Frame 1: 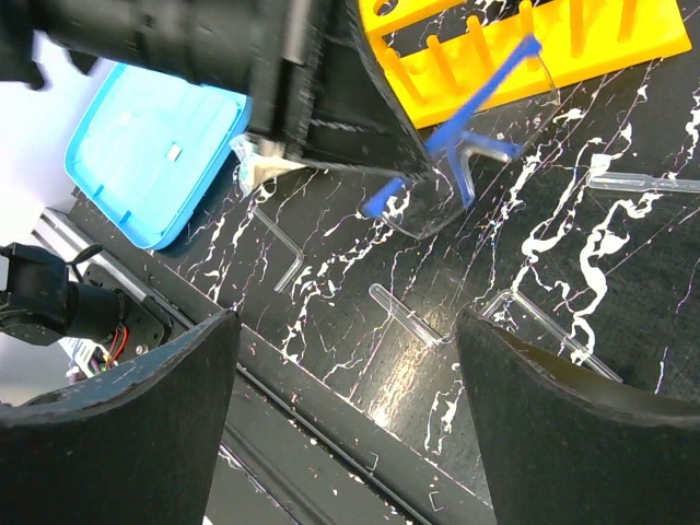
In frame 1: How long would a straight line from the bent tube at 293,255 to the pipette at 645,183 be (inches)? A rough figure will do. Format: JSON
{"estimate_in": 12}
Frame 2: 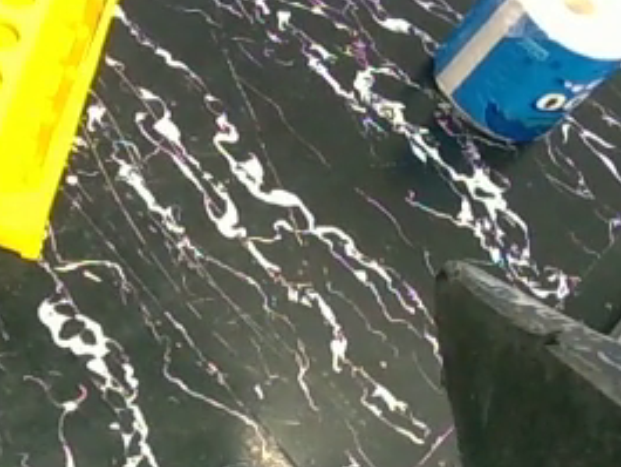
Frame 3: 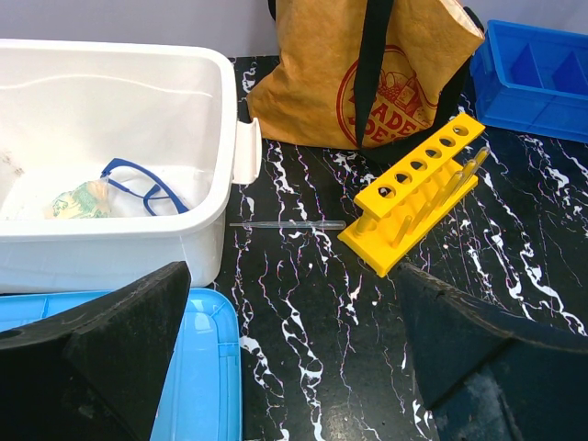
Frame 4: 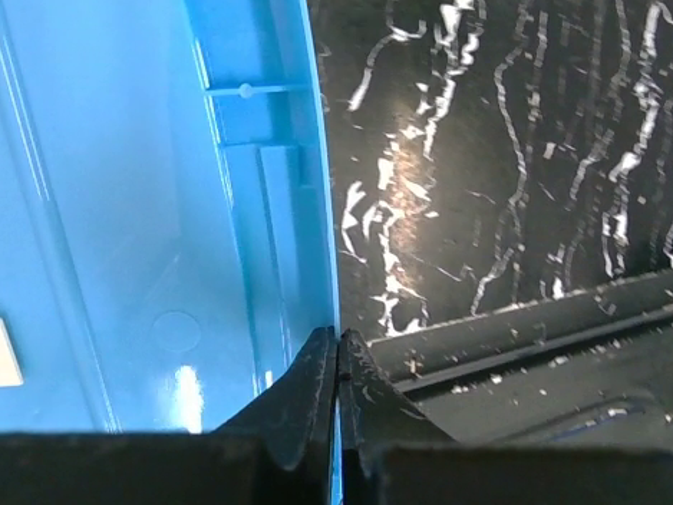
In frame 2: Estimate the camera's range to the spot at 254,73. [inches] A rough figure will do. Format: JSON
{"estimate_in": 26}
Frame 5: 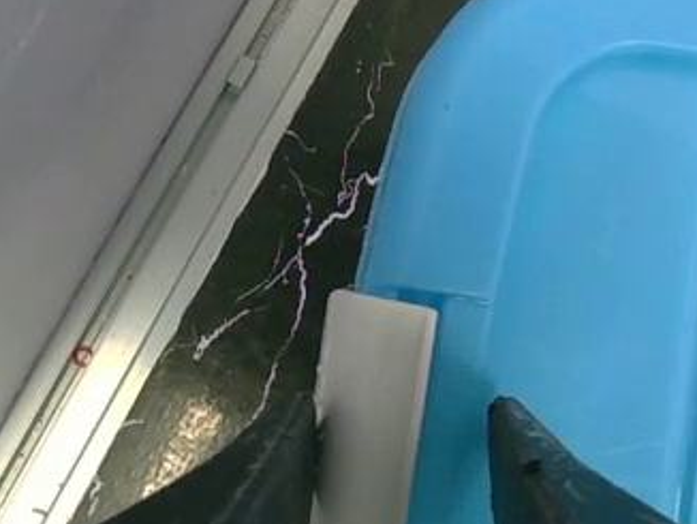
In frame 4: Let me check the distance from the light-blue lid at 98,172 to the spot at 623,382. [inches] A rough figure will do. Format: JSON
{"estimate_in": 15}
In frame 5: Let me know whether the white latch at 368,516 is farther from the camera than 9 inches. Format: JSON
{"estimate": false}
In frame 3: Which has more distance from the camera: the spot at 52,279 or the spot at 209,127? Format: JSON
{"estimate": "spot at 209,127"}
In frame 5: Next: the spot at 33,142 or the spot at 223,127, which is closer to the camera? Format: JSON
{"estimate": "spot at 33,142"}
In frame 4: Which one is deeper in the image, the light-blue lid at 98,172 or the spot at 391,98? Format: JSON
{"estimate": "spot at 391,98"}
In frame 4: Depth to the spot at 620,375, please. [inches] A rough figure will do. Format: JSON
{"estimate_in": 15}
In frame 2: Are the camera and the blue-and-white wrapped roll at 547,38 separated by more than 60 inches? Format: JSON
{"estimate": false}
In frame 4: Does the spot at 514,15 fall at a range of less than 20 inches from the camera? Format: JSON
{"estimate": true}
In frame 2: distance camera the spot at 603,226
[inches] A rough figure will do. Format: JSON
{"estimate_in": 29}
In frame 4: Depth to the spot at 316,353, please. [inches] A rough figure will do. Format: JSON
{"estimate_in": 5}
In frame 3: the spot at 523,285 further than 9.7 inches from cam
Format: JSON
{"estimate": true}
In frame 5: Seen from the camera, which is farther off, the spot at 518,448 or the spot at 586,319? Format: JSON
{"estimate": "spot at 586,319"}
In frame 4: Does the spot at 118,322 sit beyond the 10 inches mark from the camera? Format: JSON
{"estimate": false}
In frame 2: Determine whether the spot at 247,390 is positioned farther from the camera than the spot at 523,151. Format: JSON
{"estimate": false}
